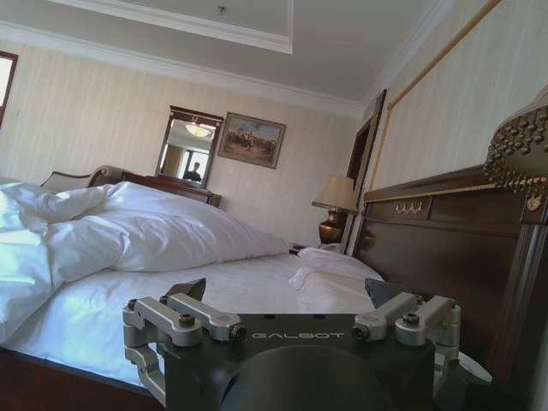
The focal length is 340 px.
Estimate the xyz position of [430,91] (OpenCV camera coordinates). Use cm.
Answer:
(94.6, -68.5, 195.3)

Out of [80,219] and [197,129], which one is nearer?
[80,219]

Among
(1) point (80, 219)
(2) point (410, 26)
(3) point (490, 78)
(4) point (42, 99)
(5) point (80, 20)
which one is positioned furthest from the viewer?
(4) point (42, 99)

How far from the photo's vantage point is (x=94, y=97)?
4595mm

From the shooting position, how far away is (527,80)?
3.442ft

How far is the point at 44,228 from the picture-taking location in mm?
884

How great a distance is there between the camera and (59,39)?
461.9 cm

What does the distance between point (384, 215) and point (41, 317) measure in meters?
1.826

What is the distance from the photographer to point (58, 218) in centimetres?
100.5

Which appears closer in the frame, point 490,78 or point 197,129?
point 490,78

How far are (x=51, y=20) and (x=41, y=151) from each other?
5.549ft

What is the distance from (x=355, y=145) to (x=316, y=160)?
0.536 m

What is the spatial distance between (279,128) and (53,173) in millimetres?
3149

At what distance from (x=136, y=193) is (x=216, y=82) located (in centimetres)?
357.3

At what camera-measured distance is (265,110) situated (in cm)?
446.0

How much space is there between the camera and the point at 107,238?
3.284ft

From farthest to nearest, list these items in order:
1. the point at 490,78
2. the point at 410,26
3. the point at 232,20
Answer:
the point at 232,20 → the point at 410,26 → the point at 490,78

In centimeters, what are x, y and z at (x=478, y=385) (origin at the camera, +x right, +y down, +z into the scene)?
(35.6, 30.4, 56.5)

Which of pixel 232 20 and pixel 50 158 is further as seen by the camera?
pixel 50 158

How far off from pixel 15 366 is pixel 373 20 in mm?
2949

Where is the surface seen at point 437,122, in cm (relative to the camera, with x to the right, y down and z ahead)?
(86.6, -43.8, 171.7)

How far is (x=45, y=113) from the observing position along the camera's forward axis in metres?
4.624

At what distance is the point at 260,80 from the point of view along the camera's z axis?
4420 mm
